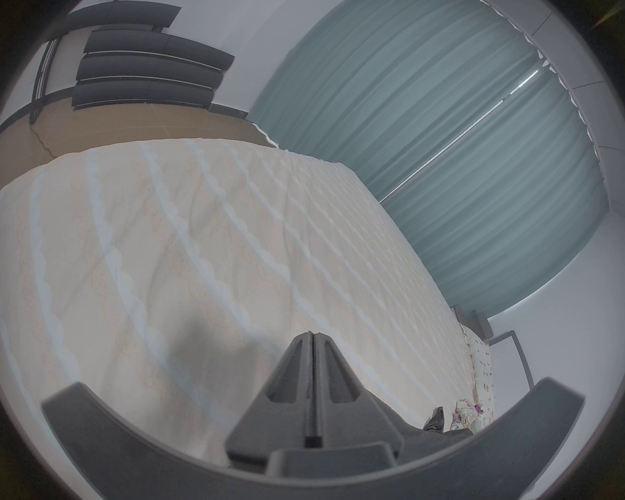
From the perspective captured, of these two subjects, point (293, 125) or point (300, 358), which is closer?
point (300, 358)

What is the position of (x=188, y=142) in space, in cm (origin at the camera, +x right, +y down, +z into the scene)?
(-20.4, -17.8, 21.2)

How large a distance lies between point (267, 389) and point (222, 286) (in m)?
0.133

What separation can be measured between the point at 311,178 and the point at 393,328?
454mm

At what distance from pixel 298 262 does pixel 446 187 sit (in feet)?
4.713

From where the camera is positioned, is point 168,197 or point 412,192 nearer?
point 168,197

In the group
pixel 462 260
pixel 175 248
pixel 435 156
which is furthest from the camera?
pixel 462 260

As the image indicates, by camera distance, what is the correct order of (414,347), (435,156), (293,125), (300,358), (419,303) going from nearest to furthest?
(300,358) < (414,347) < (419,303) < (435,156) < (293,125)

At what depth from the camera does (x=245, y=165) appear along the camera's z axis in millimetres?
292

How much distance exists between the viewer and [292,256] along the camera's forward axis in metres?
0.251

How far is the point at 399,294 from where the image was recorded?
0.452 m

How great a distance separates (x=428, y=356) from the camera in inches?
15.04

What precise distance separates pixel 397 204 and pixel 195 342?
1502 millimetres

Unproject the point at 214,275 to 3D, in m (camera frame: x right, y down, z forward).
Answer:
(-0.101, 0.027, 0.161)

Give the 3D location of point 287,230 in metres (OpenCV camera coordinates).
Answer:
(-0.040, -0.032, 0.278)

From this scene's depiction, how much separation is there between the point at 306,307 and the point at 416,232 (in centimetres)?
143.1

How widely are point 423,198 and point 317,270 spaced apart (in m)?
1.346

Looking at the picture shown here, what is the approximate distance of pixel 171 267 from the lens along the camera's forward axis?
0.132 m

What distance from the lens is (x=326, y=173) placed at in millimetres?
628

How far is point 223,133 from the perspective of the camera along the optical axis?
1.185 metres

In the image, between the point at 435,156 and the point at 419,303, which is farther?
the point at 435,156

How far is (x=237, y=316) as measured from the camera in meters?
0.153

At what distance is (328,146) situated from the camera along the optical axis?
54.91 inches
